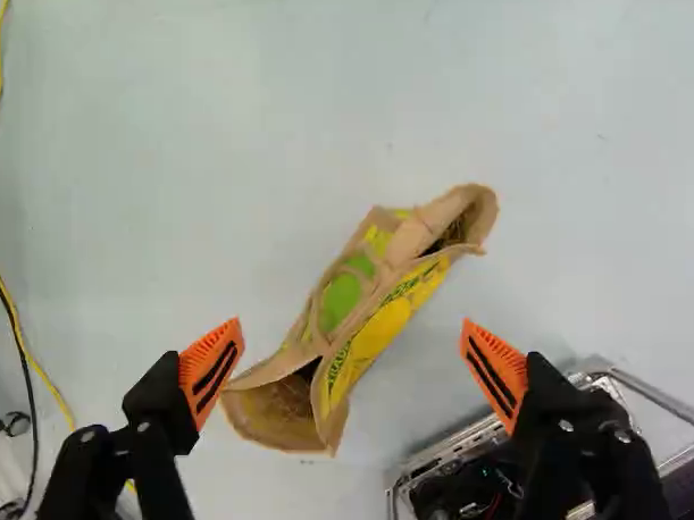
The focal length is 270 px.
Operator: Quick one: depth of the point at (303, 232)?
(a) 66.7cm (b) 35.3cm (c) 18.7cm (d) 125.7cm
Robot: (a) 66.7cm
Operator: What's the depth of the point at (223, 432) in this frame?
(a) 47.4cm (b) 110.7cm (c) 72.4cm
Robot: (c) 72.4cm
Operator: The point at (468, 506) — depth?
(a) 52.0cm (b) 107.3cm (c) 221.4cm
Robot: (a) 52.0cm
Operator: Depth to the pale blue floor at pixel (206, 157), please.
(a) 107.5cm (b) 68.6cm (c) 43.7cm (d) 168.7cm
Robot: (b) 68.6cm
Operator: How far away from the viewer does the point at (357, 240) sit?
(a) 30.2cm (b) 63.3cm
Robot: (b) 63.3cm
